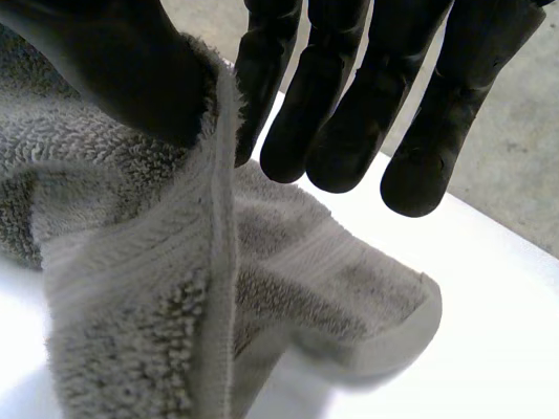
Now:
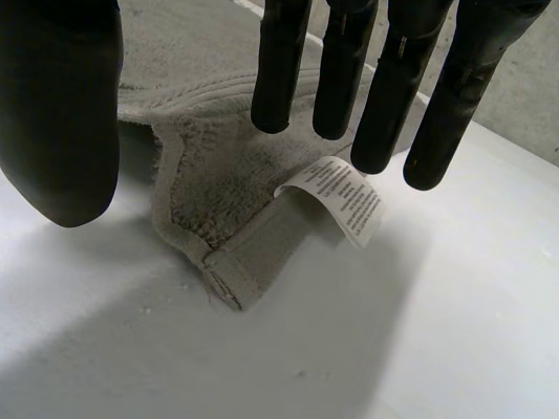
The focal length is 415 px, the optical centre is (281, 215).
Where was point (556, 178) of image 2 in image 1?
[464, 215]
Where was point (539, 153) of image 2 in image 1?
[454, 192]
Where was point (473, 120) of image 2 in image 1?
hidden
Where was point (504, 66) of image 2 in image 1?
hidden
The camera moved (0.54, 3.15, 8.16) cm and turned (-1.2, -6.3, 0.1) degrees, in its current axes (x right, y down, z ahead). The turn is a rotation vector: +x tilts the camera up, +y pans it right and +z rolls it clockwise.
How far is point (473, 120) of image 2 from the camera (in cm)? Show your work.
Same point in image 1: hidden, so can't triangulate
Estimated depth: about 56.1 cm
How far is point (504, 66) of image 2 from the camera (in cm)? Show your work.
Same point in image 1: hidden, so can't triangulate
Estimated depth: about 53.1 cm
